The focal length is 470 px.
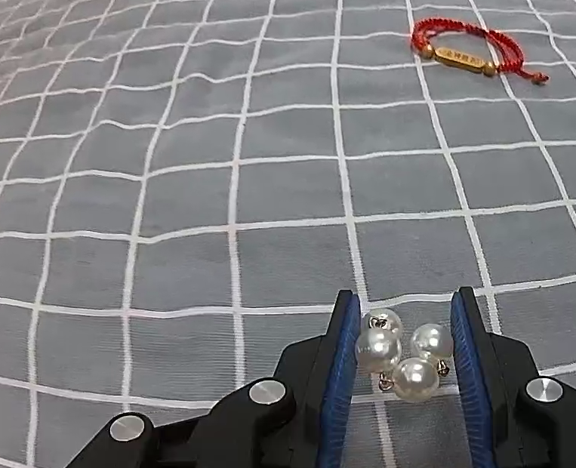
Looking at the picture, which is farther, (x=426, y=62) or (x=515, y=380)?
(x=426, y=62)

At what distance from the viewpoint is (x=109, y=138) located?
246 mm

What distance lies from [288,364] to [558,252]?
14.0 centimetres

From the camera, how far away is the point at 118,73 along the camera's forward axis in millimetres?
281

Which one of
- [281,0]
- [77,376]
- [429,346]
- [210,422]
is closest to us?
[210,422]

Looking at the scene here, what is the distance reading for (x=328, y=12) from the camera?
0.980ft

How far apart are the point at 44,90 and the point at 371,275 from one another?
10.15 inches

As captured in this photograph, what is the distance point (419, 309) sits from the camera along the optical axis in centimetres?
17.0

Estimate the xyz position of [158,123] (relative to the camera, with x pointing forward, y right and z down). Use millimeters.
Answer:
(248, -74, -59)

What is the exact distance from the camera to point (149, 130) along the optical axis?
0.246 metres

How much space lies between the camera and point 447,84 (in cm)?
23.7

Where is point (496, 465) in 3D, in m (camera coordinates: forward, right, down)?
(0.060, 0.030, 0.037)

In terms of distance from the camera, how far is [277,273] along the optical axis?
0.186 metres

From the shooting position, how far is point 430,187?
0.649 feet

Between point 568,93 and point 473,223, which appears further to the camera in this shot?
point 568,93

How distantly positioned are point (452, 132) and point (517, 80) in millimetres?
67

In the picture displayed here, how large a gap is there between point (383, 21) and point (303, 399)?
275mm

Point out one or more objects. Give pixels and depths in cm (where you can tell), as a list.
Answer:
- red cord bracelet (468,54)
- grey checked bedspread (181,124): 24.6 cm
